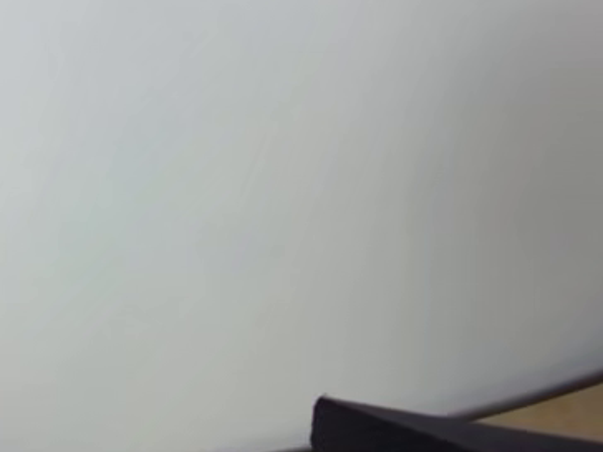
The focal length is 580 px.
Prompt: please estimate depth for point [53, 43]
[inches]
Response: 13.0

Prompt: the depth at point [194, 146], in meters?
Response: 0.386

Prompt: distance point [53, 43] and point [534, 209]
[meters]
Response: 0.392

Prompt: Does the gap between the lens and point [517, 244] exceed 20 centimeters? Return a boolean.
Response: true

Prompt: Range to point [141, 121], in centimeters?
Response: 37.0

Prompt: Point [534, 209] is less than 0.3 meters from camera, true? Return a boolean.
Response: false

